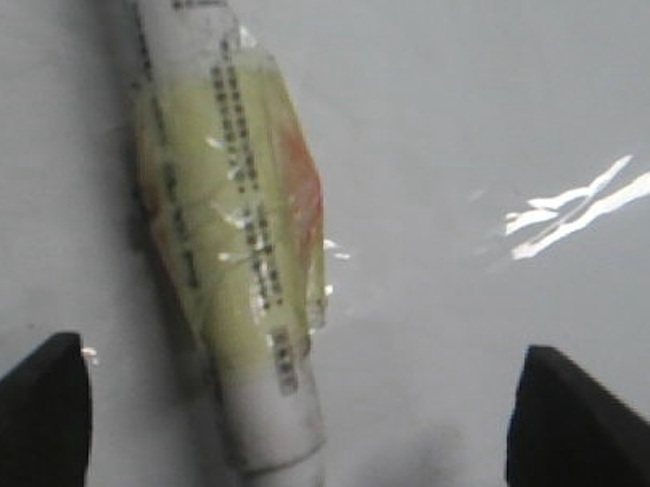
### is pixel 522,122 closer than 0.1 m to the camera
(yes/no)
no

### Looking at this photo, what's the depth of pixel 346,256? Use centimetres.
15.0

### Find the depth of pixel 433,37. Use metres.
0.156

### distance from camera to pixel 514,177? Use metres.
0.163

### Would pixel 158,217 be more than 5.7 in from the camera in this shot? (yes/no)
no

